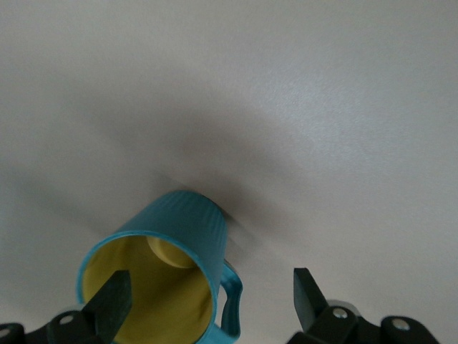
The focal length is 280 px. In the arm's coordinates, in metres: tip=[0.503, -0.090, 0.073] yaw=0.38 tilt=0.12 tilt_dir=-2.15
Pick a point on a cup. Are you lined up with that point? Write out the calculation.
Cup: pixel (182, 292)
Where the gripper would land: (212, 274)
Offset right in the picture ~ -0.031 m
Offset up in the picture ~ -0.040 m
Picture right, in the arm's axes = (cos(yaw), sin(yaw)) = (cos(0.38), sin(0.38)) = (0.929, 0.371)
Picture up, in the arm's axes = (-sin(yaw), cos(yaw)) = (-0.371, 0.929)
Move = offset right * picture right + offset up * picture up = -0.031 * (0.929, 0.371) + (-0.040) * (-0.371, 0.929) = (-0.014, -0.049) m
New position = tip + move = (0.503, -0.090) + (-0.014, -0.049) = (0.489, -0.139) m
Distance to move = sqrt((-0.014)**2 + (-0.049)**2) = 0.051 m
Lined up (within 0.02 m)? 0.051 >= 0.02, so no
